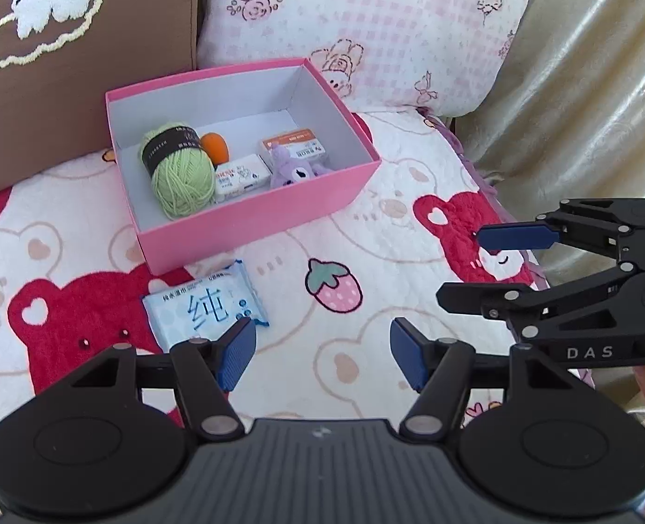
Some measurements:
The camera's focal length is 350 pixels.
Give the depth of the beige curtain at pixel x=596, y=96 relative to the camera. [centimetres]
55.0 centimetres

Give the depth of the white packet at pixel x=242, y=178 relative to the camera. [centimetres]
43.0 centimetres

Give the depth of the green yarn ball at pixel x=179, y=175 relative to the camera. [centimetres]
35.1 centimetres

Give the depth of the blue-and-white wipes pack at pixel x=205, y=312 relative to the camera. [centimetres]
35.7 centimetres

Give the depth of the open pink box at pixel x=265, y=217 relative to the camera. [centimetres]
37.7 centimetres

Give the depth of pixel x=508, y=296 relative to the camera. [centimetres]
14.7 centimetres

